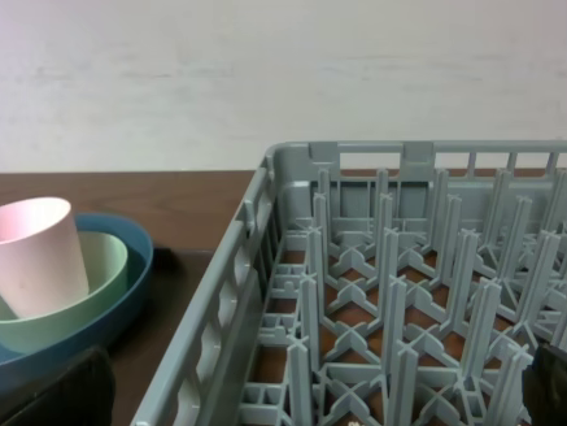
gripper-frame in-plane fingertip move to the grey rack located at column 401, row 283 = 0.05 meters to the right and 0.06 meters down
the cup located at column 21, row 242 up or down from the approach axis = down
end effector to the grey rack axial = 0.14 meters
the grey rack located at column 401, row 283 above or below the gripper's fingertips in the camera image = above
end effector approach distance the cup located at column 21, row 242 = 0.19 meters
